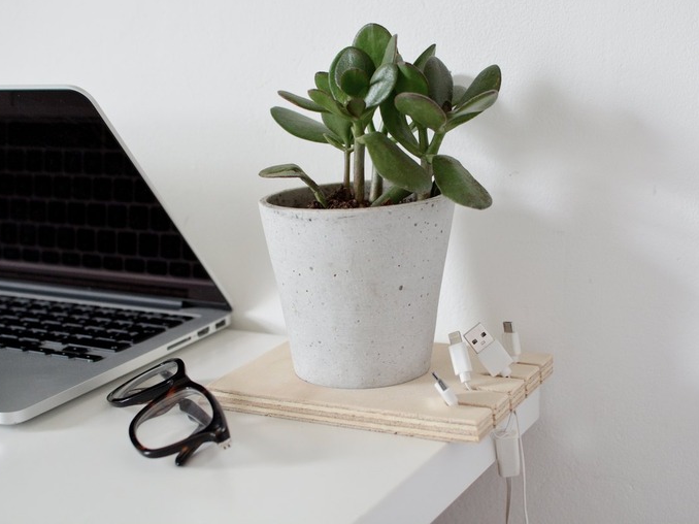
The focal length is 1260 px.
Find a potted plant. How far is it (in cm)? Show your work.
Pixel: (377, 219)
Edge pixels: (340, 386), (396, 36)
Size in the image = √((396 - 340)² + (386 - 36)²) = 354 px
True size ≈ 23.5 cm
Depth = focal length · true size / size in the image = 1260 · 23.5 / 354 = 83.6 cm
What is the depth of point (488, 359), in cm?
86.2
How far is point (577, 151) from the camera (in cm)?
89.1
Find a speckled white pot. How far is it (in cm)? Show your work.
Pixel: (358, 286)
Edge pixels: (306, 191), (387, 385)
Size in the image = √((387 - 306)² + (385 - 191)²) = 210 px
True size ≈ 14.0 cm
Depth = focal length · true size / size in the image = 1260 · 14.0 / 210 = 84.0 cm
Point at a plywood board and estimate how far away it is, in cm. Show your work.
Pixel: (369, 402)
Edge pixels: (208, 387), (508, 412)
Size in the image = √((508 - 208)² + (412 - 387)²) = 301 px
True size ≈ 20.0 cm
Depth = focal length · true size / size in the image = 1260 · 20.0 / 301 = 83.7 cm
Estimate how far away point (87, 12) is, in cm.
108.9
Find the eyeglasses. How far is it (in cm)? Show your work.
Pixel: (168, 417)
Edge pixels: (122, 385), (228, 446)
Size in the image = √((228 - 122)² + (446 - 385)²) = 122 px
True size ≈ 8.2 cm
Depth = focal length · true size / size in the image = 1260 · 8.2 / 122 = 84.7 cm
